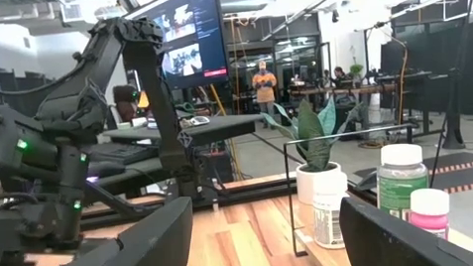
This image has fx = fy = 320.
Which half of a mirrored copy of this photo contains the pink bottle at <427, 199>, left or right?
Left.

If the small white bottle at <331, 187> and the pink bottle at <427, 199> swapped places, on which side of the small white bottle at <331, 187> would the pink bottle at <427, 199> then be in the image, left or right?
Left.

